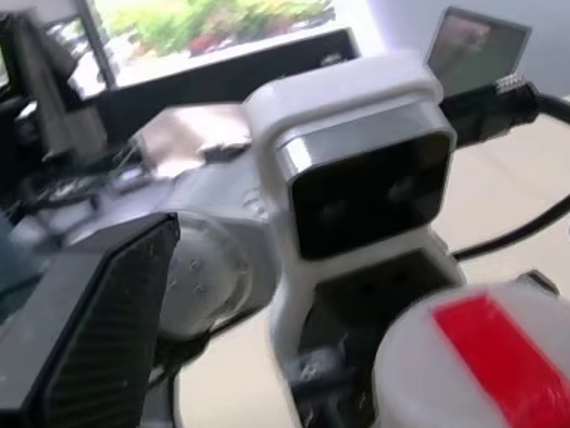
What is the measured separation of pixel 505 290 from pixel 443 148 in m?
0.040

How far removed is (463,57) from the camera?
88.7cm

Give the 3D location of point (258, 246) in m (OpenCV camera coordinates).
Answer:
(-0.010, 0.013, 0.239)

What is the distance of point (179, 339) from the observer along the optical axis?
0.845 ft

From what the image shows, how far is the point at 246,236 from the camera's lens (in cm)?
23.8

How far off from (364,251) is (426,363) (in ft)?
0.212

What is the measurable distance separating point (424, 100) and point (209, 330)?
0.169m

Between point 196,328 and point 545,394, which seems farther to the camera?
point 196,328

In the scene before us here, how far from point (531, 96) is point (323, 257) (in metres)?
0.067

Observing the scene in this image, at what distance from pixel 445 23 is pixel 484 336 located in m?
0.934

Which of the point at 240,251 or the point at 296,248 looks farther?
the point at 240,251

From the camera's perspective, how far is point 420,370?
9.4 cm

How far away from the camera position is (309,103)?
12.9 cm

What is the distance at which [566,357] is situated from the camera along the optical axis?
0.091 m

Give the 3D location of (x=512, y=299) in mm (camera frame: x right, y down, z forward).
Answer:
(40, 15, 103)

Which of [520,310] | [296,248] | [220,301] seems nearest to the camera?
[520,310]

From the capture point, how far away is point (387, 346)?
10.2cm

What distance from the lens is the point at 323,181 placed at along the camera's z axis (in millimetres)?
129

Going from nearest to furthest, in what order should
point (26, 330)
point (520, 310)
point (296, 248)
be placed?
point (26, 330) < point (520, 310) < point (296, 248)

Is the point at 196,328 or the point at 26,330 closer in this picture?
the point at 26,330

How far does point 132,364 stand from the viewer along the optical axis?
82 millimetres

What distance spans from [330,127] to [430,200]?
3.7 cm

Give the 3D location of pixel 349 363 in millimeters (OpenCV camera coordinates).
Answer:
(16, 38, 150)
